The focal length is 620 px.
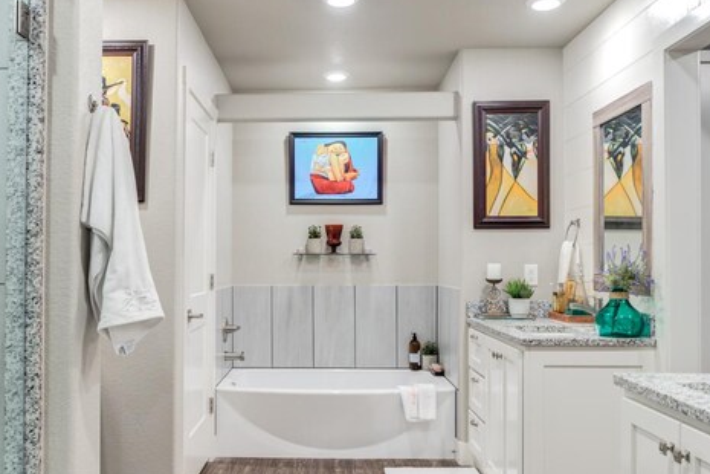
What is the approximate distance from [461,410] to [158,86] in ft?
8.47

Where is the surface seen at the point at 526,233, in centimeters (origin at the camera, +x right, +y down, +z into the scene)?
(105, -2, 386)

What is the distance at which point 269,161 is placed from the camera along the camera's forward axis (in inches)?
196

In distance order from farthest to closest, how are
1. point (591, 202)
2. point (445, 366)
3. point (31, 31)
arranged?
point (445, 366)
point (591, 202)
point (31, 31)

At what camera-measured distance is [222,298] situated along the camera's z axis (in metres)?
4.40

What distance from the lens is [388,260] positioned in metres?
4.93

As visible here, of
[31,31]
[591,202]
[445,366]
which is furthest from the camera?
[445,366]

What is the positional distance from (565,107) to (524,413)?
197 cm

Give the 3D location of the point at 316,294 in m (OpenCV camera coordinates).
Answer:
(-0.30, 0.45, 4.91)

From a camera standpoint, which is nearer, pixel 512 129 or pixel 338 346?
pixel 512 129

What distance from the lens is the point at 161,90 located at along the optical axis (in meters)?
3.09

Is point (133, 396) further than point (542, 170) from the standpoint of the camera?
No

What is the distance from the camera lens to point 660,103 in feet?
9.02

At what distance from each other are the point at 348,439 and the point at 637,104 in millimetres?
2540

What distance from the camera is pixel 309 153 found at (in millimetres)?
4923

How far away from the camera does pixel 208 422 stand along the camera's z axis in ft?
12.5

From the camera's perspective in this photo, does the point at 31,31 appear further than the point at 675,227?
No

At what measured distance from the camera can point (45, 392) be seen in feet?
5.20

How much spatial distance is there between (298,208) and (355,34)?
1.67 meters

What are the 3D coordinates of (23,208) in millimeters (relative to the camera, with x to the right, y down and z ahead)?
(-846, -72, 1573)

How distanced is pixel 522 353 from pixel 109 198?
6.26ft

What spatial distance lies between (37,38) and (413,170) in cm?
359

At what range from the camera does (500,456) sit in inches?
124
